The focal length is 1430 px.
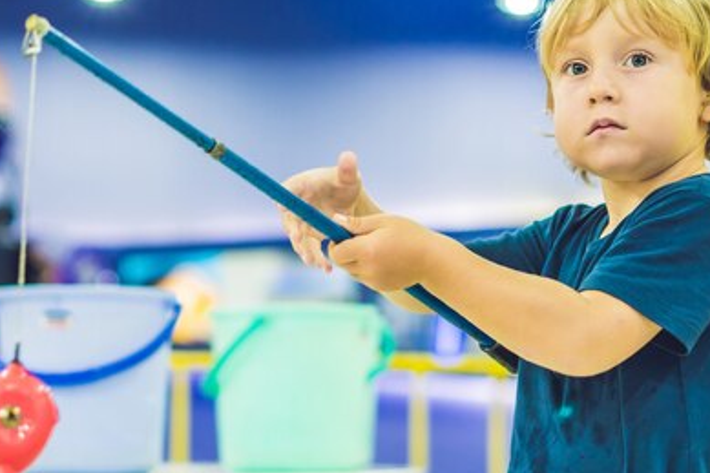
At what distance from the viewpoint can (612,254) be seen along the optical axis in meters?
1.24

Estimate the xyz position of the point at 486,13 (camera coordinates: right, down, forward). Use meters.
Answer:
(0.75, -1.27, 8.14)

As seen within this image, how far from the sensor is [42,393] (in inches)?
45.7

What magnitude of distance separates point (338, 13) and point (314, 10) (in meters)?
0.14

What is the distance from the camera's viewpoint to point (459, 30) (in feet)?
26.8

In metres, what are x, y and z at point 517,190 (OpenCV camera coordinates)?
(0.90, -0.25, 7.95)

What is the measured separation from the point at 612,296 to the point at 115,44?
7.33 m

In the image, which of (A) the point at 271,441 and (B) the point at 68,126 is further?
(B) the point at 68,126

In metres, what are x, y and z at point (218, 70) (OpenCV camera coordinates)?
(-0.79, -0.96, 8.23)

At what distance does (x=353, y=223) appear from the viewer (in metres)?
1.18

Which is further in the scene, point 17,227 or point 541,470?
point 17,227

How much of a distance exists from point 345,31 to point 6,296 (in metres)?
6.19

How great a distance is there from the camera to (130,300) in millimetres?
2170

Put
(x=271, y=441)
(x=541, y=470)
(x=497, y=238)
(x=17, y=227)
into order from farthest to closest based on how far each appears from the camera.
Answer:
(x=17, y=227), (x=271, y=441), (x=497, y=238), (x=541, y=470)

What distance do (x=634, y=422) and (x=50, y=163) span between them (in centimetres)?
712

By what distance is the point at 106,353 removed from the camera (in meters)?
2.17

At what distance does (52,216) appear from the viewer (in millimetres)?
8035

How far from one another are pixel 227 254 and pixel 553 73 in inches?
253

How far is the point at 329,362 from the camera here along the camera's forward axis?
268 cm

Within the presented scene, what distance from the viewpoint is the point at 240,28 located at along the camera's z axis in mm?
8282

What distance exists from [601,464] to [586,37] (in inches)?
15.3

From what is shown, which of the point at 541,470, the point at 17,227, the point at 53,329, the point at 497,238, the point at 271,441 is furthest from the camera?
the point at 17,227
